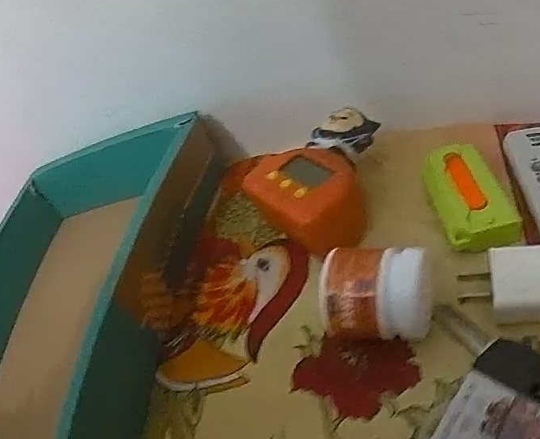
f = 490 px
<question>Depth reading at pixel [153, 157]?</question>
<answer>~357 mm.</answer>
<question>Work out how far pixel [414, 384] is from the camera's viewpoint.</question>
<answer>~197 mm.</answer>
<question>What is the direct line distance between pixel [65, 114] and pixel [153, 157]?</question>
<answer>~88 mm.</answer>
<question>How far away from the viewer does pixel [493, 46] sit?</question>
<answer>~258 mm.</answer>
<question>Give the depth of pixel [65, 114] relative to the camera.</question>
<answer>~363 mm.</answer>
